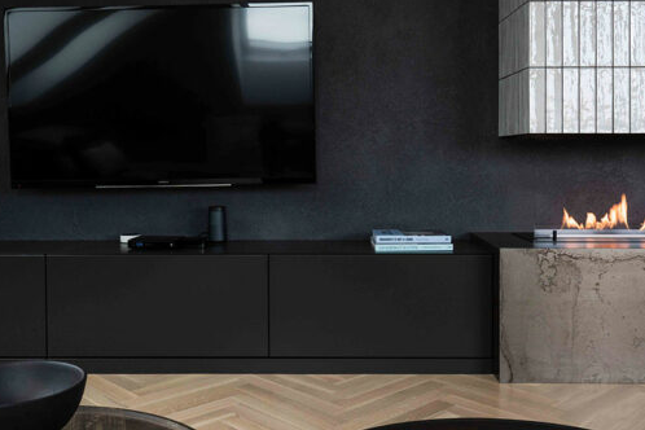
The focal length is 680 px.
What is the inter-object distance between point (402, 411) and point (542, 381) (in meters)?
0.60

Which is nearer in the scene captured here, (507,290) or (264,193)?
(507,290)

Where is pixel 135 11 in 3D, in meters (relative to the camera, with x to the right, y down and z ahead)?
(-0.80, -0.88, 2.84)

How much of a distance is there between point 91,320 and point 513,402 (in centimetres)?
160

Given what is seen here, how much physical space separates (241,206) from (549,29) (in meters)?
1.49

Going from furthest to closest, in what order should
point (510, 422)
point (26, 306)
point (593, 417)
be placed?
point (26, 306)
point (593, 417)
point (510, 422)

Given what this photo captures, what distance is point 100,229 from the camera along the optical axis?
3073mm

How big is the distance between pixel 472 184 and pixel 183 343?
142 centimetres

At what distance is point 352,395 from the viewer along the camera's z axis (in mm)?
2447

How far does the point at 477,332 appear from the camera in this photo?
267 cm

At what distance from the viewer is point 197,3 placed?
2973 mm

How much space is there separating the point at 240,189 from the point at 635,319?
1.67 m

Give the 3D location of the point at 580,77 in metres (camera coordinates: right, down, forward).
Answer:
(1.00, -0.53, 2.61)

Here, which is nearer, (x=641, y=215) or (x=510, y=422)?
(x=510, y=422)

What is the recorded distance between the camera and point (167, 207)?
3.06 meters

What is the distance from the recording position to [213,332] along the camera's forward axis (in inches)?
105

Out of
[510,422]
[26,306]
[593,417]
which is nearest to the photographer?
[510,422]

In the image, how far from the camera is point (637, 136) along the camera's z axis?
298cm

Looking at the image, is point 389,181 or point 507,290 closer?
point 507,290

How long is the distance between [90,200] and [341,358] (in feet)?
4.40

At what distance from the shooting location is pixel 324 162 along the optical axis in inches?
119

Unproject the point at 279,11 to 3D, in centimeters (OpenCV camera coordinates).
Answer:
(-19, -87, 284)

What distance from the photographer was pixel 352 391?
249 centimetres
